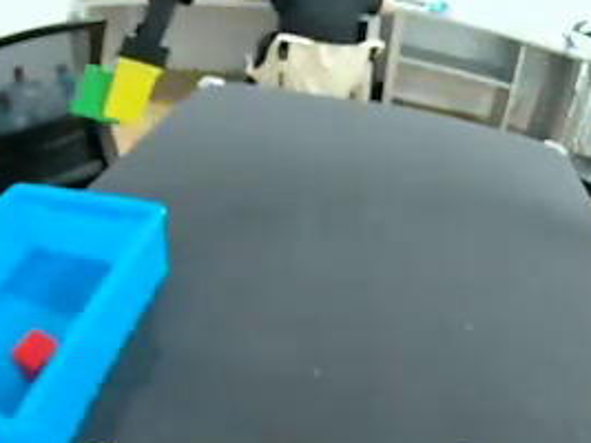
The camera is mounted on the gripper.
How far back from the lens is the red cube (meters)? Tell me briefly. Somewhere near 0.302 metres.
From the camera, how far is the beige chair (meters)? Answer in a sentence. Its depth is about 1.683 metres.
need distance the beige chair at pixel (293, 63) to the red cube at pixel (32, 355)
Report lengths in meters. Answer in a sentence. My estimate is 1.679 metres.
